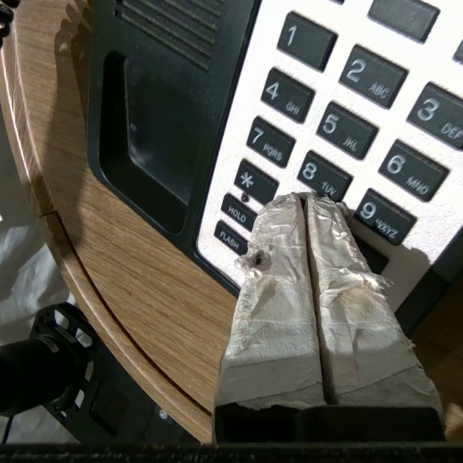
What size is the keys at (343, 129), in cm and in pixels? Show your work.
Actual size ≈ 1.5 cm
Endpoints: (322, 118), (370, 144)
Size in the image = √((370 - 322)² + (144 - 118)²) = 55 px
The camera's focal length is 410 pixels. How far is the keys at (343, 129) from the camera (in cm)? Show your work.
Distance from the camera = focal length · actual size / size in the image = 410 · 1.5 / 55 = 11.2 cm
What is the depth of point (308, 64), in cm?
10.7
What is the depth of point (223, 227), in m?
0.144
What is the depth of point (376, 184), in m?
0.108
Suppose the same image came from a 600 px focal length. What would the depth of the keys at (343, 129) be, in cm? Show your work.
Distance from the camera = focal length · actual size / size in the image = 600 · 1.5 / 55 = 16.4 cm
